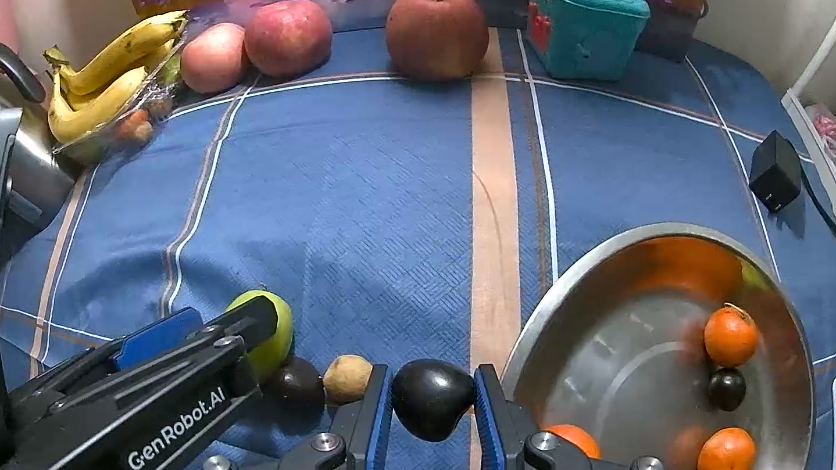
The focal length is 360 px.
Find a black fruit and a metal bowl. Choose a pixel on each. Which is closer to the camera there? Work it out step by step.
Black fruit: at (431, 396), depth ≈ 11.0 cm
Metal bowl: at (547, 303), depth ≈ 15.2 cm
Compare the depths: 11.0 < 15.2
Closer to the camera: black fruit
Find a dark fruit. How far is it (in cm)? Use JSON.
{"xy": [726, 388], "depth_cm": 14.5}
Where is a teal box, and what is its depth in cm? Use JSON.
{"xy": [582, 30], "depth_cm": 19.2}
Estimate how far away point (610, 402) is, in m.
0.167
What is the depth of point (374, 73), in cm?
24.8
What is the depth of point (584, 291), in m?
0.160
